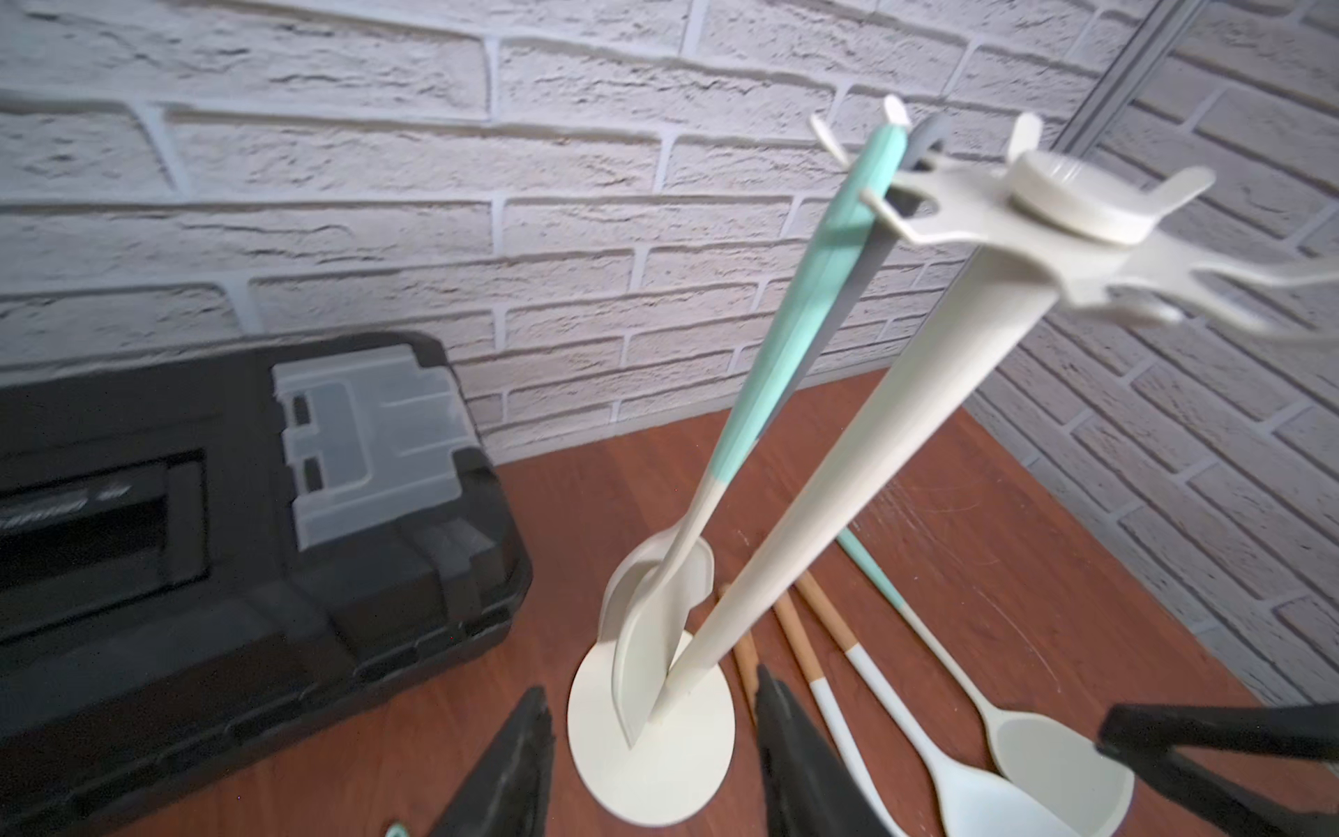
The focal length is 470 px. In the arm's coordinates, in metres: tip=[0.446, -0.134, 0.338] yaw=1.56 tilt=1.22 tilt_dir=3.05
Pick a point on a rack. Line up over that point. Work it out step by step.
Rack: at (911, 413)
Going straight down, the gripper lands: below the picture
Gap right in the picture ≈ 0.060 m
Gap up in the picture ≈ 0.059 m
Picture right, in the arm's axes = (cos(yaw), sin(yaw)) = (cos(1.56), sin(1.56)) = (0.011, 1.000)
Picture up, in the arm's axes = (-sin(yaw), cos(yaw)) = (-1.000, 0.011)
Move = gap right × picture right + gap up × picture up = 0.060 × (0.011, 1.000) + 0.059 × (-1.000, 0.011) = (-0.058, 0.061) m
Goal = tip + move = (0.446, -0.134) + (-0.058, 0.061) = (0.388, -0.073) m
Distance to move = √((-0.058)² + 0.061²) = 0.084 m
Lined up already (within 0.02 m)? 0.084 ≥ 0.02, so no
